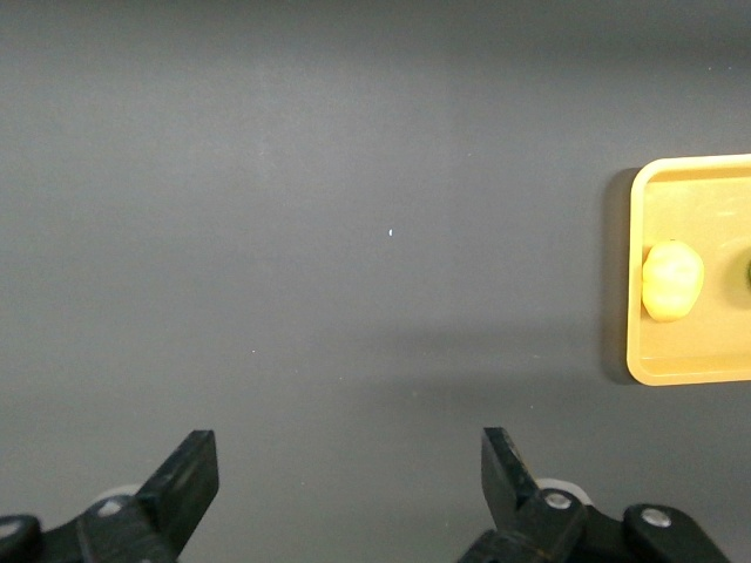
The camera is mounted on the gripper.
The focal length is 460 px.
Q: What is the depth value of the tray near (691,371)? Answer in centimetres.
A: Somewhere near 53.4 centimetres.
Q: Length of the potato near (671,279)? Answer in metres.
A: I make the potato near (671,279) about 0.088 metres.
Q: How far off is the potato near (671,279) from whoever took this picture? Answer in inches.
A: It's roughly 19.1 inches from the lens.
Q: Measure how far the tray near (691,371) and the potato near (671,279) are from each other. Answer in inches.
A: I'd say 5.2 inches.
